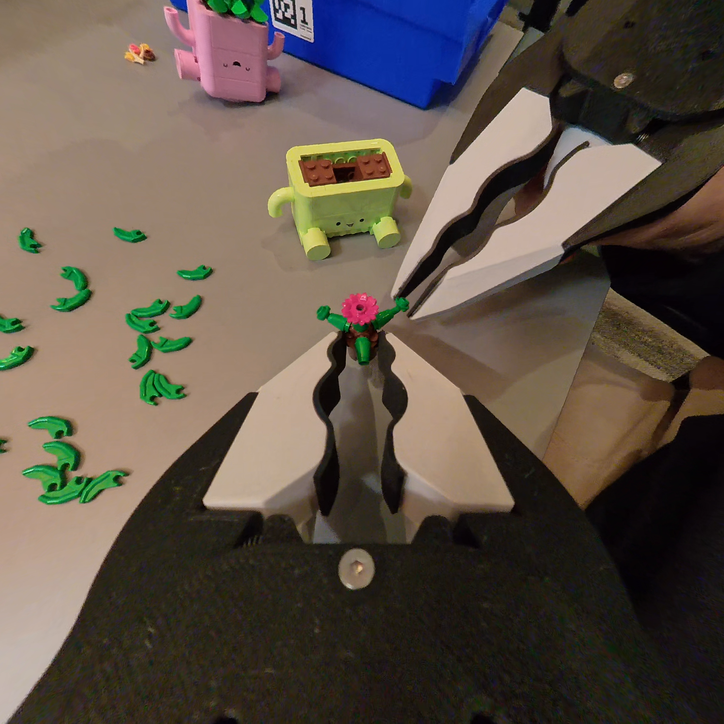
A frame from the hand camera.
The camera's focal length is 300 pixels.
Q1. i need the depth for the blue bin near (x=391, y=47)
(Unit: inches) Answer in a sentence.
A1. The range from the camera to the blue bin near (x=391, y=47) is 9.5 inches.

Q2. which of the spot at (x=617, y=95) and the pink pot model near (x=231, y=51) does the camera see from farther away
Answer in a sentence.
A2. Of the two, the spot at (x=617, y=95) and the pink pot model near (x=231, y=51), the farther is the pink pot model near (x=231, y=51).

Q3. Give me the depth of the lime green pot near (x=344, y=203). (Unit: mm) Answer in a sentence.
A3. The lime green pot near (x=344, y=203) has a depth from the camera of 176 millimetres.

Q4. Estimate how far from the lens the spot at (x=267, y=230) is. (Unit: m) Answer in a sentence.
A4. The distance between the lens and the spot at (x=267, y=230) is 0.204 metres.

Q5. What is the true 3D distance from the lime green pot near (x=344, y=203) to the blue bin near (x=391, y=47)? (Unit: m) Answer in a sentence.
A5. A straight line from the lime green pot near (x=344, y=203) to the blue bin near (x=391, y=47) would be 0.174 metres long.

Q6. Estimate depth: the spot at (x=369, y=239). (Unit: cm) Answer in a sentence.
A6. From where the picture was taken, the spot at (x=369, y=239) is about 21.0 centimetres away.

